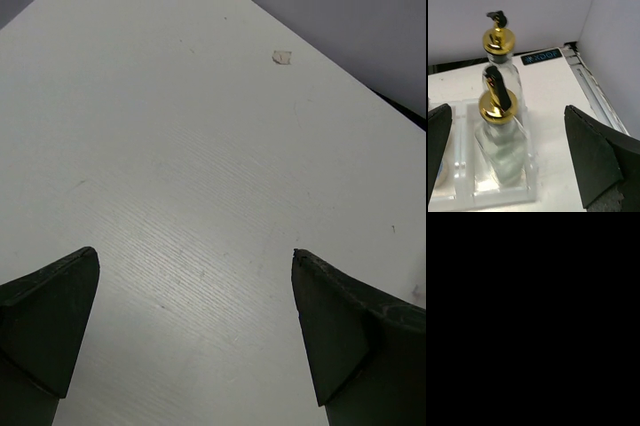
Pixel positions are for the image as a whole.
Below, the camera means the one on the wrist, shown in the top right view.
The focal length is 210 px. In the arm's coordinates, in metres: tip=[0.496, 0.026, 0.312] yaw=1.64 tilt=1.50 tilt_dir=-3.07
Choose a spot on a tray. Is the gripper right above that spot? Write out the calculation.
Tray: at (506, 194)
Where the gripper would land: (515, 182)
Offset right in the picture ≈ -0.015 m
Offset up in the picture ≈ -0.019 m
Picture right, in the arm's axes = (cos(yaw), sin(yaw)) = (cos(1.64), sin(1.64)) = (-0.069, 0.998)
Picture up, in the arm's axes = (-sin(yaw), cos(yaw)) = (-0.998, -0.069)
Move = offset right × picture right + offset up × picture up = -0.015 × (-0.069, 0.998) + (-0.019) × (-0.998, -0.069) = (0.020, -0.014) m
New position = tip + move = (0.496, 0.026) + (0.020, -0.014) = (0.516, 0.012) m
Distance to move = √(0.020² + (-0.014)²) = 0.024 m
Lined up (within 0.02 m)? 0.024 ≥ 0.02, so no
